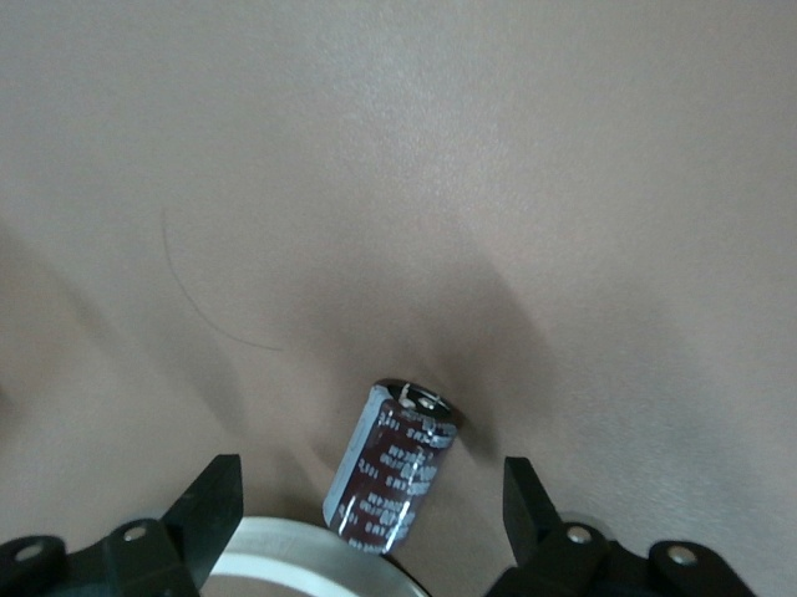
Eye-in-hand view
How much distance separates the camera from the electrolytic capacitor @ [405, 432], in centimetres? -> 14.0 centimetres
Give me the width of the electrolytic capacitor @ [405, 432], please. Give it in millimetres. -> 28 millimetres
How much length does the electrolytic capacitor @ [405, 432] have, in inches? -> 2.1 inches
